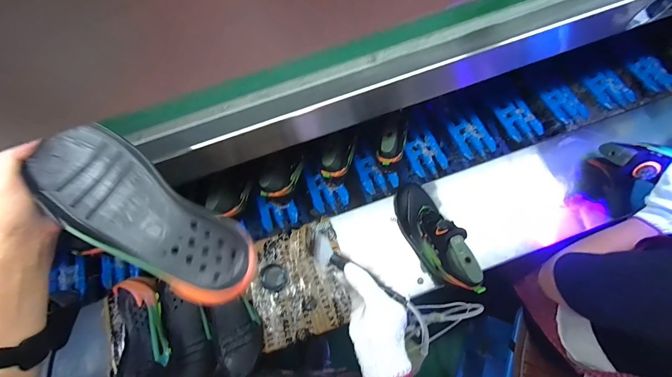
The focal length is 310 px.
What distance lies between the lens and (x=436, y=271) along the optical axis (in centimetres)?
66.2

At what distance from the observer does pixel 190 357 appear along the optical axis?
2.136 ft

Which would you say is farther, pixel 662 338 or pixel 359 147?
pixel 359 147

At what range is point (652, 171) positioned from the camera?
2.050 feet

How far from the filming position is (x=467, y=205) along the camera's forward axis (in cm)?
163.7

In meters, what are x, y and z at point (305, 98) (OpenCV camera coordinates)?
(-0.042, -0.125, 0.431)

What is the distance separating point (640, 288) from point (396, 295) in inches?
17.72

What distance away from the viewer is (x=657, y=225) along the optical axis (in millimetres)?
614

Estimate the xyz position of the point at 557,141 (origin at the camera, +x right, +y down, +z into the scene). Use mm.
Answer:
(563, -119, 793)

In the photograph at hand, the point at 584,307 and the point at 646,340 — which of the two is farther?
the point at 584,307

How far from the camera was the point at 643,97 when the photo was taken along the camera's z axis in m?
0.930

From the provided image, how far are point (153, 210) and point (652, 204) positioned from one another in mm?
892

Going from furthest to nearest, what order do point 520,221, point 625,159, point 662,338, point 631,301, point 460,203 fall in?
point 460,203 → point 520,221 → point 625,159 → point 631,301 → point 662,338

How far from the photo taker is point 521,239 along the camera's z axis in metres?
1.476

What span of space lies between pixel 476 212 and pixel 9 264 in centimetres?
168.0

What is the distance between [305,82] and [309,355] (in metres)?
1.117

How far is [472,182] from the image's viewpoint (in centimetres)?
161.4

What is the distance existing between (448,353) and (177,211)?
1.255m

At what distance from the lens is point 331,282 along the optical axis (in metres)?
0.696

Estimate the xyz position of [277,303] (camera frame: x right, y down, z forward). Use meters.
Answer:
(-0.130, 0.258, 0.698)

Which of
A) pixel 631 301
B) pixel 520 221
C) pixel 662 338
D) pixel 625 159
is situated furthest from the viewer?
pixel 520 221

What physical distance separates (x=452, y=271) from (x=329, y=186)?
14.20 inches
